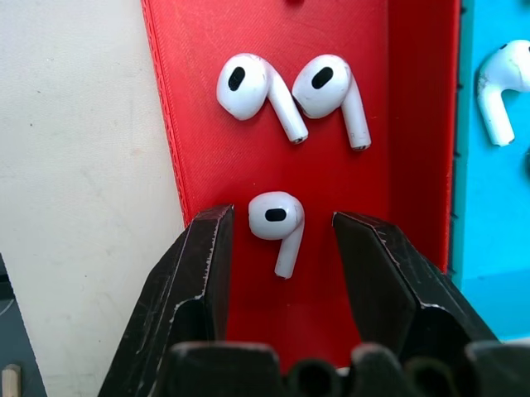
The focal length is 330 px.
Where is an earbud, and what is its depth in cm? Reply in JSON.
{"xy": [275, 211], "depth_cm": 9.5}
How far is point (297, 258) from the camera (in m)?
0.11
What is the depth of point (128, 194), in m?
0.11
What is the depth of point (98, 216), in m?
0.11
